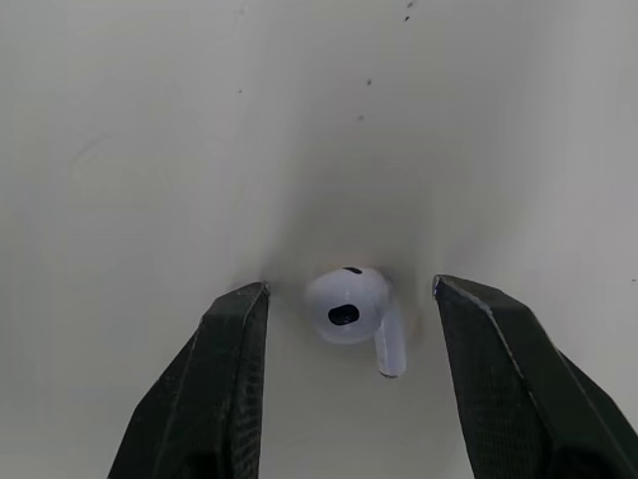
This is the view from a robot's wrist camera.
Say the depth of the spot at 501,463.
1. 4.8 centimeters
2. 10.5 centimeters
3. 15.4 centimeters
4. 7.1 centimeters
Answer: 4
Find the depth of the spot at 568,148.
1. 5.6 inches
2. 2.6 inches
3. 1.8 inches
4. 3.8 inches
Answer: 4
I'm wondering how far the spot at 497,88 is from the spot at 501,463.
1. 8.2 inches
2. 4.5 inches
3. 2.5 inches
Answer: 3
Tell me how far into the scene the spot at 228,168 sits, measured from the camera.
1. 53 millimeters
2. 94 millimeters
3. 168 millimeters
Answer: 2
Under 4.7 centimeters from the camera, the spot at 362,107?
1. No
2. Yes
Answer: 1
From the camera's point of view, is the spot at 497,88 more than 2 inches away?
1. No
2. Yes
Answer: 2
